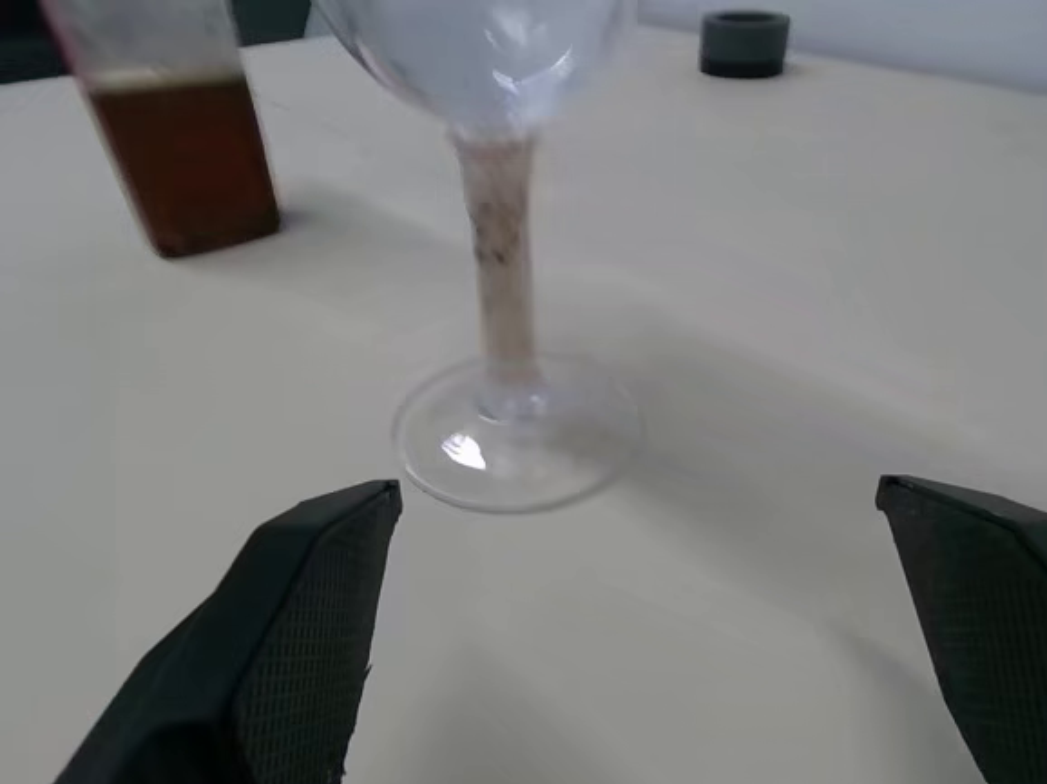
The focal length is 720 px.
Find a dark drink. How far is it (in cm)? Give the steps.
Pixel: (183, 136)
Opposite edges: (121, 173), (260, 138)
Apparent size = √((260 − 121)² + (173 − 138)²) = 143 px
True size ≈ 5.3 cm
Distance from the camera = focal length × true size ÷ apparent size = 720 × 5.3 ÷ 143 = 26.7 cm
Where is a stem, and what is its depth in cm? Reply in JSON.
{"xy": [497, 167], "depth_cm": 14.1}
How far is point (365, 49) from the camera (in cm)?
12.8
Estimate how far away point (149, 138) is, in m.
0.27
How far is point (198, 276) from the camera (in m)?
0.29
